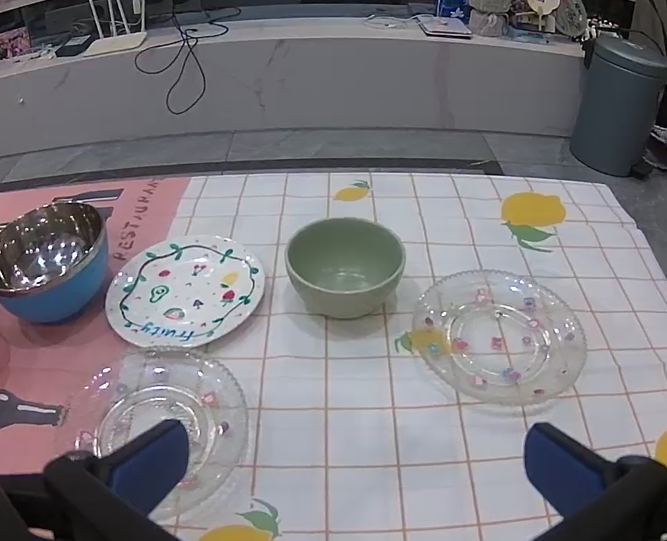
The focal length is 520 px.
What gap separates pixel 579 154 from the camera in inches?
59.71

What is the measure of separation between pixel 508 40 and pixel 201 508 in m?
1.593

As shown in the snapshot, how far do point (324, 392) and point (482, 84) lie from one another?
4.603 ft

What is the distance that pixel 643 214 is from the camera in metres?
1.305

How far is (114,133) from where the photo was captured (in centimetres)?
158.5

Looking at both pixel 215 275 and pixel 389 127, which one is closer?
pixel 215 275

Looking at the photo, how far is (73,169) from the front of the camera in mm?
1495

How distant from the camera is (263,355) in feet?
1.367

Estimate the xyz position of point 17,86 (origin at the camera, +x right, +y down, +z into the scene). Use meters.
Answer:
(-1.066, -0.633, 1.443)

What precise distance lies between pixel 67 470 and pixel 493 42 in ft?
5.426

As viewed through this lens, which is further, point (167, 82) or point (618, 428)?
point (167, 82)

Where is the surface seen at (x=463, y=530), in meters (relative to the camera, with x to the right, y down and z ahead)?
(0.084, 0.169, 0.301)

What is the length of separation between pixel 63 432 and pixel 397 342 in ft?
0.926

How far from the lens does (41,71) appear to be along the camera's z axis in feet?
4.669

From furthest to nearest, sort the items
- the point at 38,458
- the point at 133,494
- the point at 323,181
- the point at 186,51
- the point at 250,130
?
the point at 250,130 > the point at 186,51 > the point at 323,181 > the point at 38,458 > the point at 133,494

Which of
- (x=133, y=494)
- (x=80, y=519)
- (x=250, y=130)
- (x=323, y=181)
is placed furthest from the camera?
(x=250, y=130)

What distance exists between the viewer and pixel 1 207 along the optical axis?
1.964 ft

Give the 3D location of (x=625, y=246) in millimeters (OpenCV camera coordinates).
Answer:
(330, -31, 525)

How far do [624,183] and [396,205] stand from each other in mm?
1206

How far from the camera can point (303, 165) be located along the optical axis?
1.449m

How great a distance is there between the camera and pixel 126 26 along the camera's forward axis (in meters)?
1.525

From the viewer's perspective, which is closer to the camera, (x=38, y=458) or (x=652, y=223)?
(x=38, y=458)
